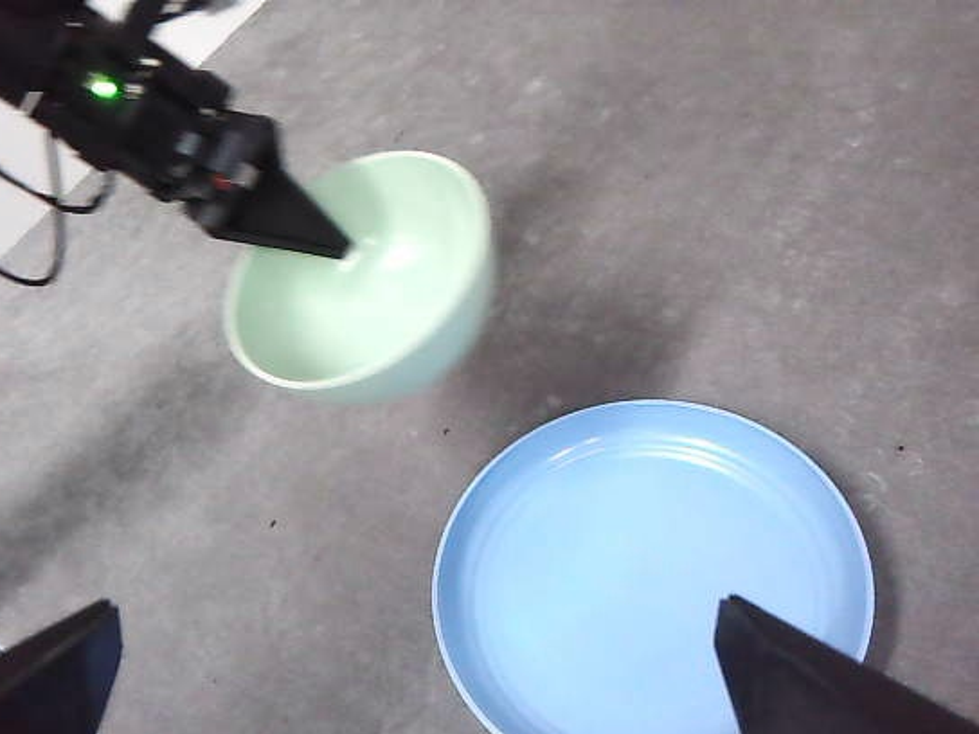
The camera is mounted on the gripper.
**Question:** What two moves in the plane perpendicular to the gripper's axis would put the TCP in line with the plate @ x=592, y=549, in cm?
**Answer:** Right: 9.0 centimeters, down: 13.6 centimeters.

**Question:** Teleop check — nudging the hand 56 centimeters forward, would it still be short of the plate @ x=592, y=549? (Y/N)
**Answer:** N.

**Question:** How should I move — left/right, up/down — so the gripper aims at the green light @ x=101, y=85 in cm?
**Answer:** Left: 13.7 centimeters, up: 8.3 centimeters.

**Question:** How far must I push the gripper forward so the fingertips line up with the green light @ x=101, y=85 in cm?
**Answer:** Approximately 28.1 centimeters.

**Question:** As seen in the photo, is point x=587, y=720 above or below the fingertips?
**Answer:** Below.

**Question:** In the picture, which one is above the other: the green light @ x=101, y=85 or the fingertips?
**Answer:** The green light @ x=101, y=85.

